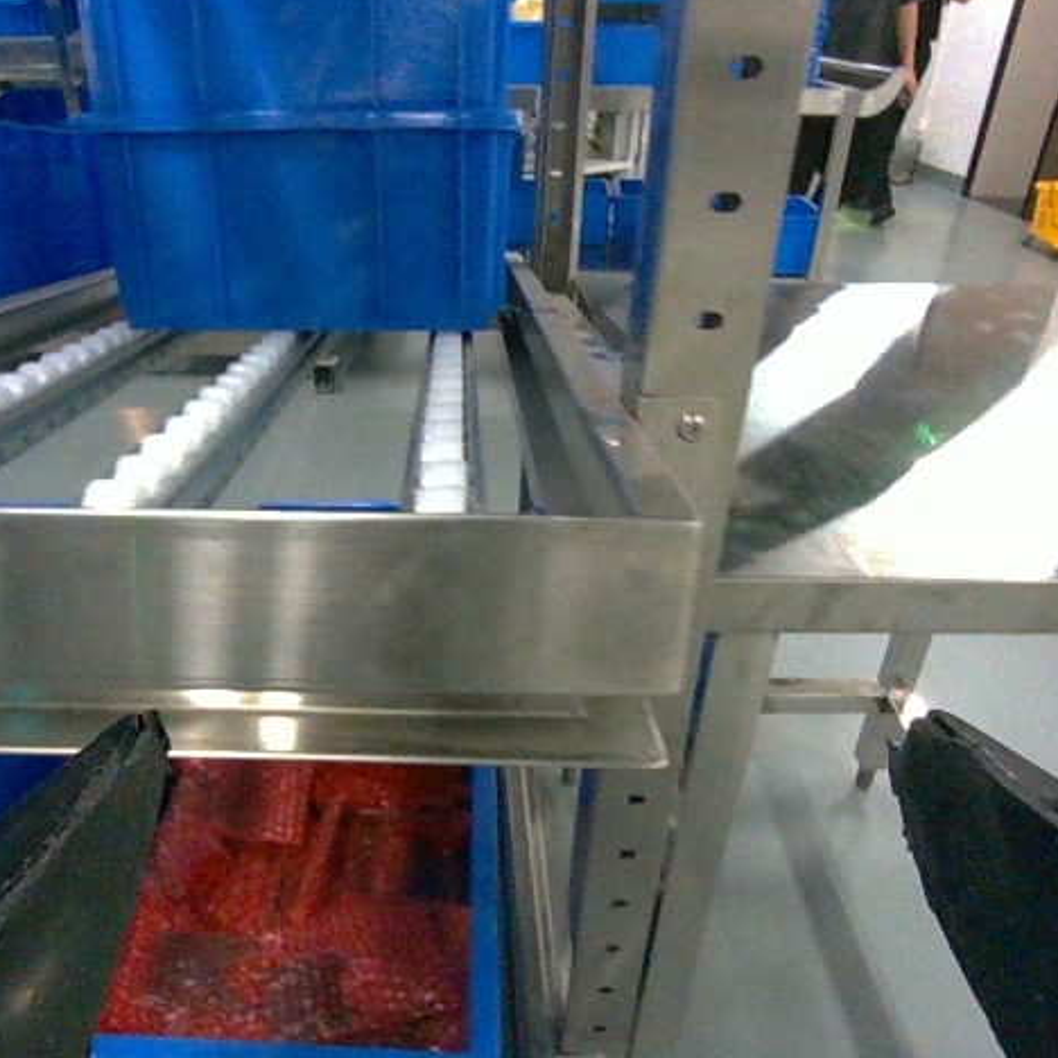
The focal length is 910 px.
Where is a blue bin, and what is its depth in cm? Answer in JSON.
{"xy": [191, 46], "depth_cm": 68.2}
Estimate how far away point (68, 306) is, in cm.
82.6
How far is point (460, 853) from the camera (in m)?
0.860
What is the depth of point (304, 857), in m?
0.816
